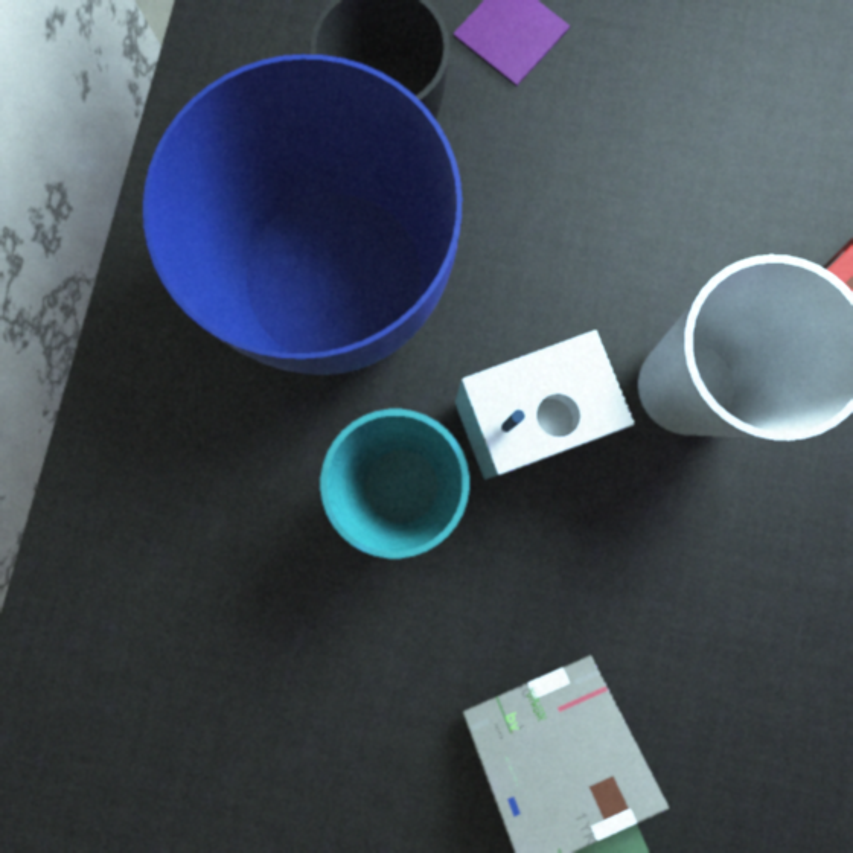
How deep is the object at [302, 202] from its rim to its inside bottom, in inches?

4

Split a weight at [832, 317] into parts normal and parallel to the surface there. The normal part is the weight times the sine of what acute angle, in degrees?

7

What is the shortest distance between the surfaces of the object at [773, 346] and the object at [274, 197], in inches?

4

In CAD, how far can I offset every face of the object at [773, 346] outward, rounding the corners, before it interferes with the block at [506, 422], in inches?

1

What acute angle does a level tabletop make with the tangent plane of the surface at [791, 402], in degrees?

83

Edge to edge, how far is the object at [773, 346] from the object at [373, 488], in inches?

4

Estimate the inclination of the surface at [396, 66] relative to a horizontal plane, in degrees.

0

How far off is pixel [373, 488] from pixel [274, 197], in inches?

7

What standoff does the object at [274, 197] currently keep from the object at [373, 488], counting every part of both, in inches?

1

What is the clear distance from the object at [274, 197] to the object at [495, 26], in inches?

4

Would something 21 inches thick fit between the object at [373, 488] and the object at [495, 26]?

nope

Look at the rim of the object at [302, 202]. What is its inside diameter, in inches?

6

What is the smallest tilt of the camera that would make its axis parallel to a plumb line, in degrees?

7

